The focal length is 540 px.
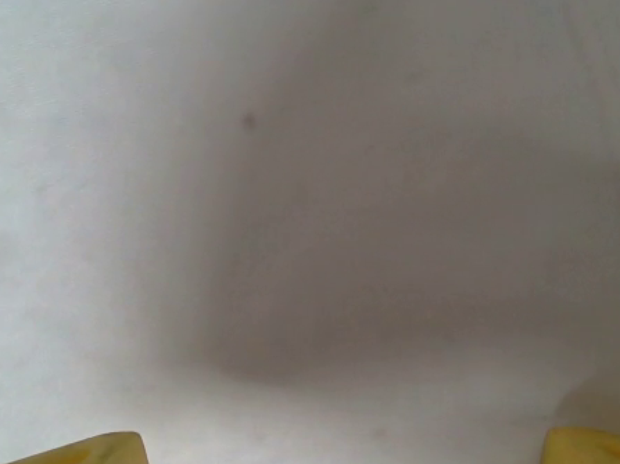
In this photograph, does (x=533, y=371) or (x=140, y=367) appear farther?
(x=140, y=367)

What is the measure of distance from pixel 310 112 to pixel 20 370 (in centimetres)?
9.3

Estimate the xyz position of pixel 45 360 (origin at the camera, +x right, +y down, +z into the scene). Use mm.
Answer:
(-62, 30, 129)

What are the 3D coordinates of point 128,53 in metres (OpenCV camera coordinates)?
(-0.040, -0.039, 0.121)

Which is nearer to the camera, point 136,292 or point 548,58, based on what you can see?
point 548,58

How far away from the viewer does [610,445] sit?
0.08 m

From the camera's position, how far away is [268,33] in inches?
4.34

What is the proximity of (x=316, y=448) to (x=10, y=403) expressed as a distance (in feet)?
0.26

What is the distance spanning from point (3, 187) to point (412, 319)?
10.2 centimetres

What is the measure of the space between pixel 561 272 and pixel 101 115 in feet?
0.33

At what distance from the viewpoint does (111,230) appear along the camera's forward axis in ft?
0.40

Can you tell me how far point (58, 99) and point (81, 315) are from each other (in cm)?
5.0

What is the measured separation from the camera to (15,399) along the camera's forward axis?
13.2cm

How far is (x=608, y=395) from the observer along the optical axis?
89mm

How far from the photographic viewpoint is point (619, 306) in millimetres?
89

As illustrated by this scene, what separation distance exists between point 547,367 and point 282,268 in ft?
0.17

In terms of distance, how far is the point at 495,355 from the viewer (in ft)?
0.31

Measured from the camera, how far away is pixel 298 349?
10.8 centimetres

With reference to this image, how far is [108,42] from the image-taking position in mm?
123

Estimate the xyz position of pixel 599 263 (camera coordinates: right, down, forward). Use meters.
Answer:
(0.050, 0.005, 0.090)

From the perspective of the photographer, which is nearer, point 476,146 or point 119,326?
point 476,146
